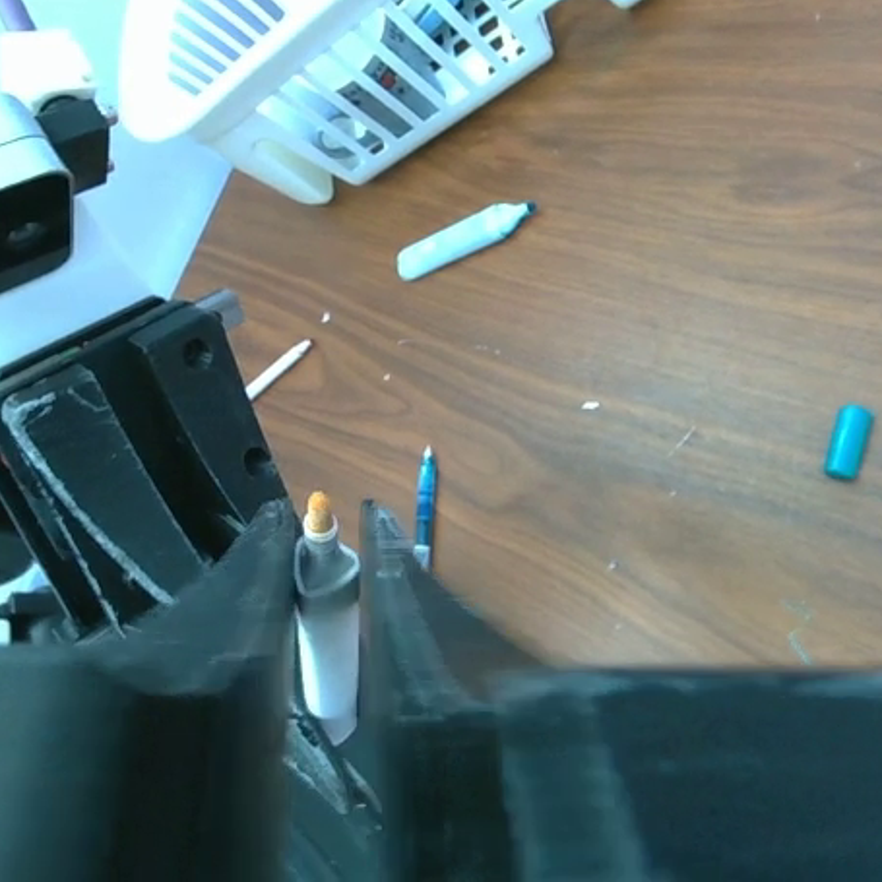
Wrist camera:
### Which side of the frame should the arm head for if it wants to avoid the white pen at column 295, row 353: right or left?
A. right B. left
A.

### Is a right pan the correct fix for the white pen at column 295, row 353 being off-centre?
A. yes B. no
B.

